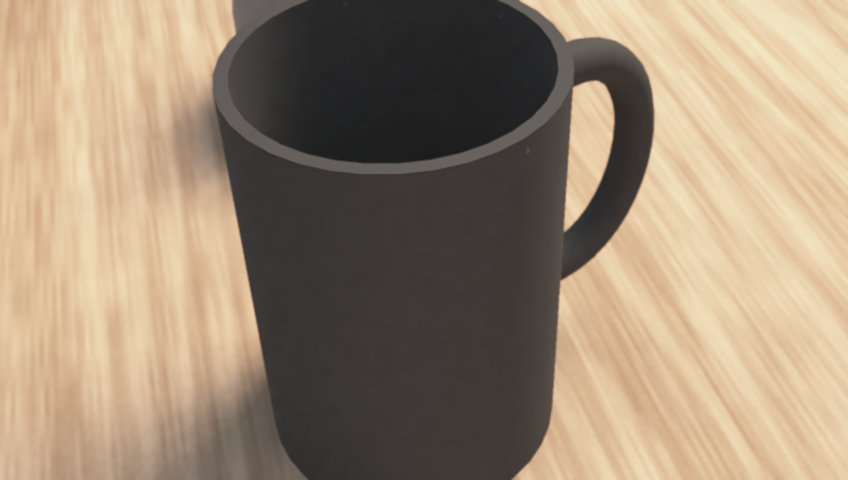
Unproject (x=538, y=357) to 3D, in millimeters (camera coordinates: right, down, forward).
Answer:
(25, 26, 246)

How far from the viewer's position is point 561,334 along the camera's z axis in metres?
0.299

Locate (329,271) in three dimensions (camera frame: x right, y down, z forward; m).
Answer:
(-0.018, 0.006, 0.211)

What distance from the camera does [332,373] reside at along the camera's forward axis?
0.231 metres

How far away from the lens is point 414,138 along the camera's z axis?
0.271 meters

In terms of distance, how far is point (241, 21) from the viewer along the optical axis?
1.135ft

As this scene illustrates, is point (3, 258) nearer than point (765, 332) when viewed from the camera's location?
No

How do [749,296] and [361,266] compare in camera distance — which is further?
[749,296]

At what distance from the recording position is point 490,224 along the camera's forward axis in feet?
0.678

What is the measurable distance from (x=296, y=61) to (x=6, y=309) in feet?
0.416

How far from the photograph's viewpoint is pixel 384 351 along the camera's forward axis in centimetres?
22.2

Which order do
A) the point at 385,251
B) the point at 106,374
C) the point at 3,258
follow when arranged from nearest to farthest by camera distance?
the point at 385,251, the point at 106,374, the point at 3,258

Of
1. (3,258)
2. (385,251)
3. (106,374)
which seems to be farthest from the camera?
(3,258)

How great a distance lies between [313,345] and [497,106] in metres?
0.070

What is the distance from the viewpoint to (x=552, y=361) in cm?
25.9

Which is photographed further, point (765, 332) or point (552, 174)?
point (765, 332)

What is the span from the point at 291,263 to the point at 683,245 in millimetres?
149

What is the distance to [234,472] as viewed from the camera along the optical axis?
269 mm

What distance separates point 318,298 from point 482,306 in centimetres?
3.2

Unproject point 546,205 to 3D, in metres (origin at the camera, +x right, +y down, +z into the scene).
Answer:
(0.024, -0.007, 0.218)

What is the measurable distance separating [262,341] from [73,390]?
7.0 centimetres

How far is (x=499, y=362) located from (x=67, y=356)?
13.0 cm

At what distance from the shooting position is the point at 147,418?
282 millimetres
